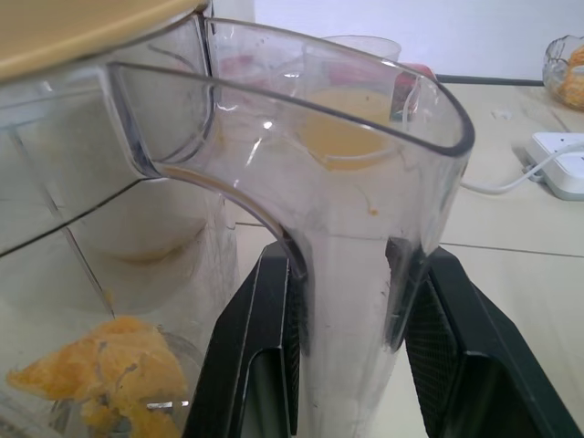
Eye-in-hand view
I need to know which of the surface at (566, 332) and the surface at (578, 208) is farther from the camera.
Answer:
The surface at (578, 208).
Checking: how far is the surface at (453, 423) from my camera right now? Round it.
Answer:
6cm.
The surface at (566, 332) and the surface at (453, 423): distance? Round it.
Answer:
20cm.
How far is the surface at (65, 393) from the surface at (497, 109)? Round it.
Answer:
52cm.
Compare the depth of the surface at (497, 109) and the surface at (65, 393). Which is farther?
Answer:
The surface at (497, 109).
I'm checking: the surface at (556, 254) further than 12cm from the camera?
Answer:
Yes.
Find the distance between the surface at (228, 316) and the camera. Round it.
Answer:
7cm.
Can you measure the surface at (556, 254) to the surface at (228, 316)? Round it.
Answer:
28cm.
